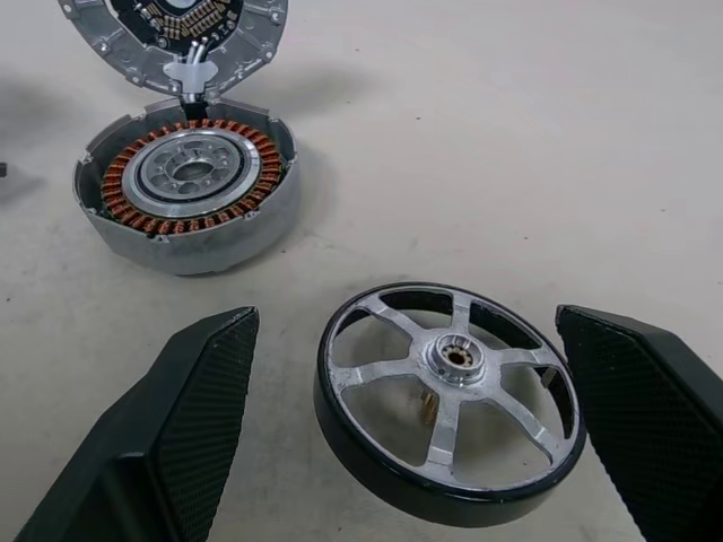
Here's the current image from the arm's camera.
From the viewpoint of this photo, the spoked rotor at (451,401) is 12.4 centimeters away.
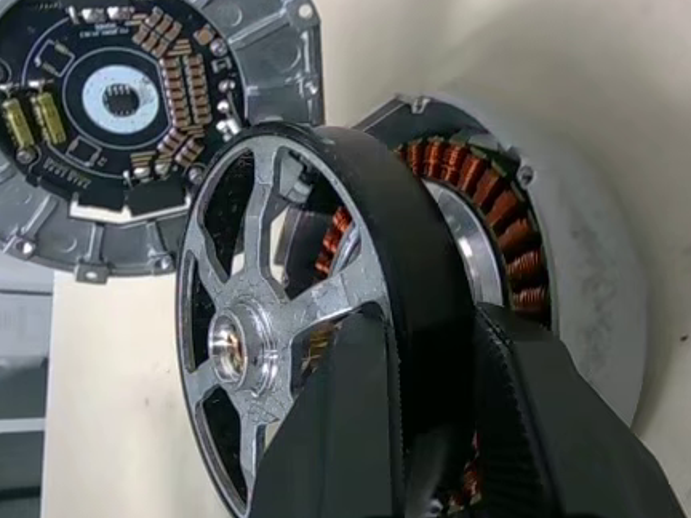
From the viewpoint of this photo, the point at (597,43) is 13.2 centimeters away.
